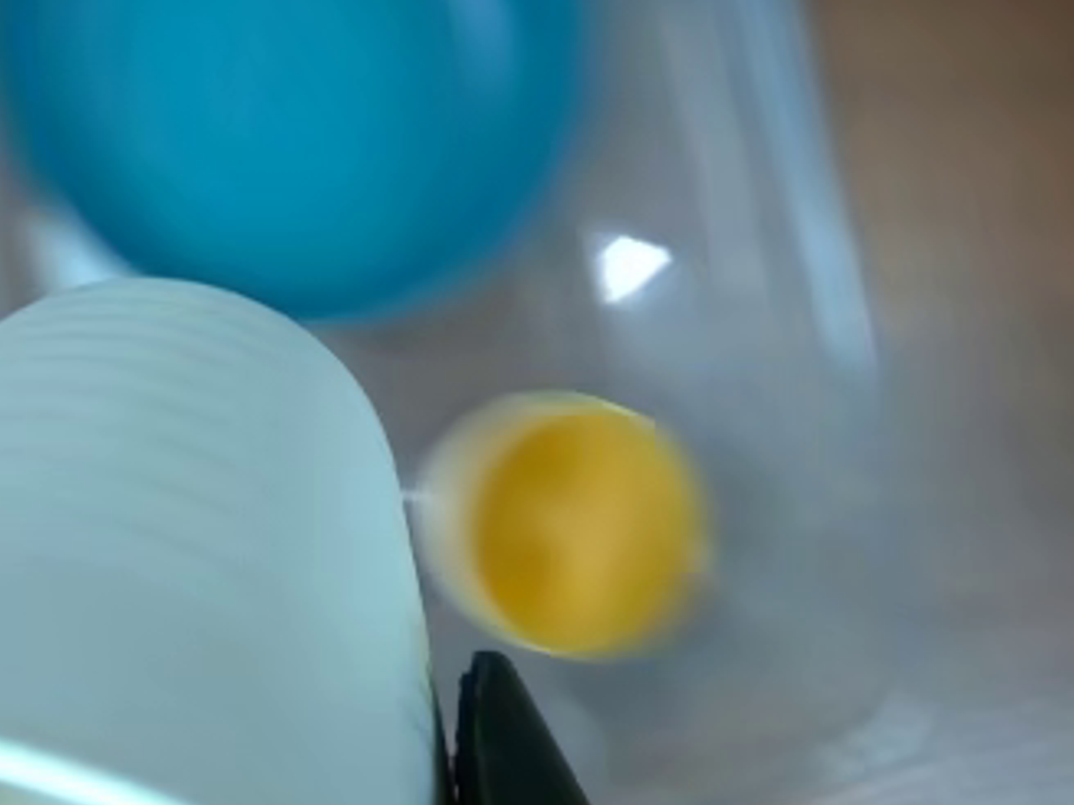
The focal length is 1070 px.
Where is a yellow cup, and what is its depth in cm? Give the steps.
Position in the image: (558, 492)
Opposite edges: (563, 394), (563, 656)
Size in the image = 656 - 394 = 262 px
Actual size ≈ 7.3 cm
Depth = focal length * actual size / size in the image = 1070 * 7.3 / 262 = 29.8 cm
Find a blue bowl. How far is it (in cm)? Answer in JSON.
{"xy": [289, 24], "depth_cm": 38.7}
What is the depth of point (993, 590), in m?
0.459
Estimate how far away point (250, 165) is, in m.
0.382
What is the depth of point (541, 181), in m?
0.368
